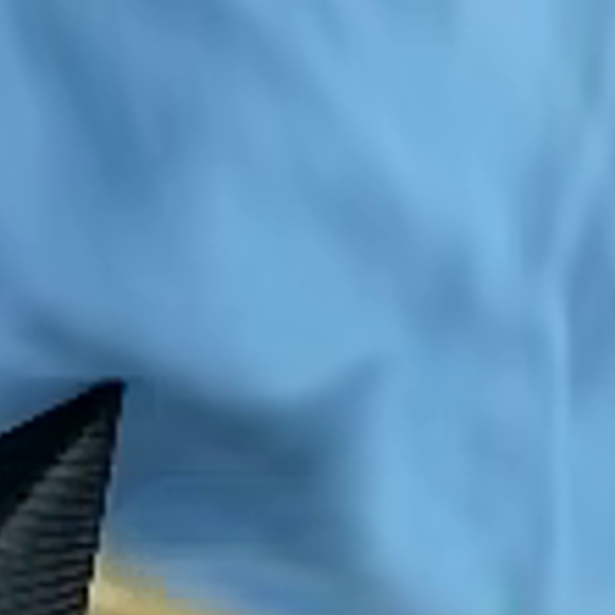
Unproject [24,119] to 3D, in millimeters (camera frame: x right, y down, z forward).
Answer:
(-42, -28, 201)

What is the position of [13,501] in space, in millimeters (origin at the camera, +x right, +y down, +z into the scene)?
(-29, 19, 137)

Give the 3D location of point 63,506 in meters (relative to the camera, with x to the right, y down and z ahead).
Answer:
(-0.027, 0.022, 0.153)

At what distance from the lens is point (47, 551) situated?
14.9 centimetres

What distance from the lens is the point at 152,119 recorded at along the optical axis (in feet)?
0.702

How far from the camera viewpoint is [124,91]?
0.210 m

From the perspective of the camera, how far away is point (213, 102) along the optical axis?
8.70 inches

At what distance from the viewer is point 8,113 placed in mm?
199

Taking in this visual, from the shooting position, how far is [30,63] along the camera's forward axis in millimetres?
199

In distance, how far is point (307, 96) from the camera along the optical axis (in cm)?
23.6

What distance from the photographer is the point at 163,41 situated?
21.3 cm

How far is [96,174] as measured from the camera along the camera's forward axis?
0.689 ft
